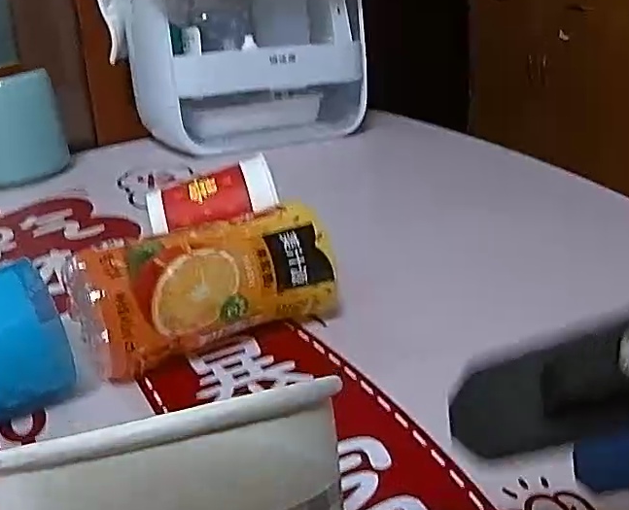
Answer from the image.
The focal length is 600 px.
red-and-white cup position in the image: (x=217, y=192)
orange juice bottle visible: 1
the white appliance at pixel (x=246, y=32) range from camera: 63.5 centimeters
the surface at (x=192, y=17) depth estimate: 58.1 centimeters
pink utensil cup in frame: 0
